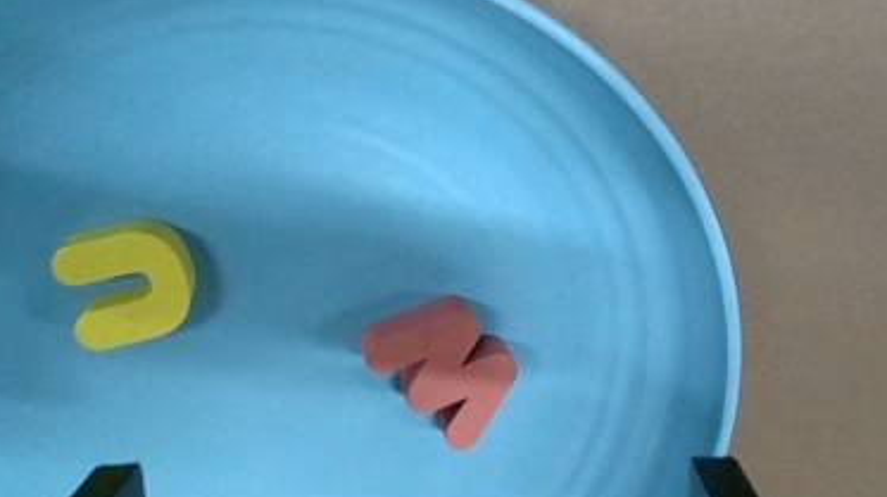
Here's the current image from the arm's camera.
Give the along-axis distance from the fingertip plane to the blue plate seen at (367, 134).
about 30 mm
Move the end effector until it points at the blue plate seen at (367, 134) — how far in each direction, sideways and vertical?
left: 12 mm; up: 57 mm
